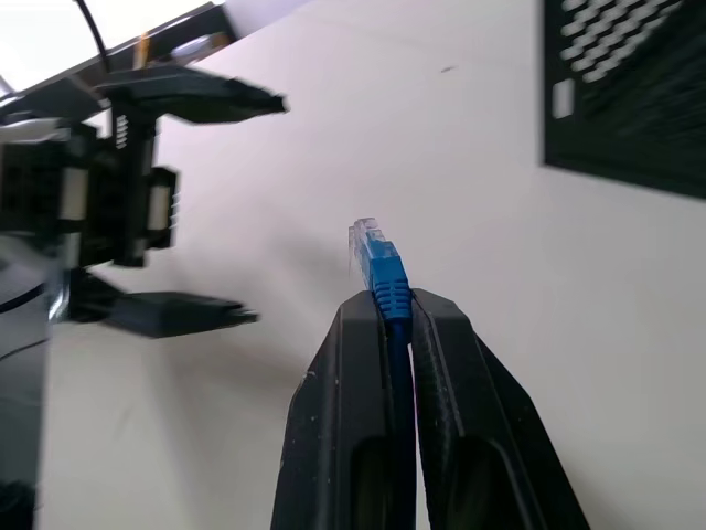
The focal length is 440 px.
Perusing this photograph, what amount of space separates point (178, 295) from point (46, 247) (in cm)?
5.0

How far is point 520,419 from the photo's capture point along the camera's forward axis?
0.063 metres

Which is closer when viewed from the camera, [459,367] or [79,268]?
[459,367]

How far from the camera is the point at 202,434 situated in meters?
0.196

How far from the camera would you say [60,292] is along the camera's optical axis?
0.164 metres

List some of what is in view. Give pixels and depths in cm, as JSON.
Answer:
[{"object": "plug", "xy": [368, 247], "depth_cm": 10.7}]

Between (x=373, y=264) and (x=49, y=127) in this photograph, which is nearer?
(x=373, y=264)

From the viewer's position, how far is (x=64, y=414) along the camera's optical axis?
0.233 meters

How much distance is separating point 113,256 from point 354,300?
0.132 metres

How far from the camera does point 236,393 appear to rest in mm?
203

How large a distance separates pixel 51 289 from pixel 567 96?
0.249 m

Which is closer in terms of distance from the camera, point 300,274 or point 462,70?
point 300,274

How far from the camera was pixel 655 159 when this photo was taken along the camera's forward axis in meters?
0.208

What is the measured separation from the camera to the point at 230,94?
0.151 metres

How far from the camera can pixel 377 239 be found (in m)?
0.112

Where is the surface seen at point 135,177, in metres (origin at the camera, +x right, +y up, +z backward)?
(-0.086, 0.036, -0.176)

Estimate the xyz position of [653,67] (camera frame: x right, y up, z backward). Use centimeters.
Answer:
(13.0, 8.4, -18.4)

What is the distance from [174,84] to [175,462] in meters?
0.156
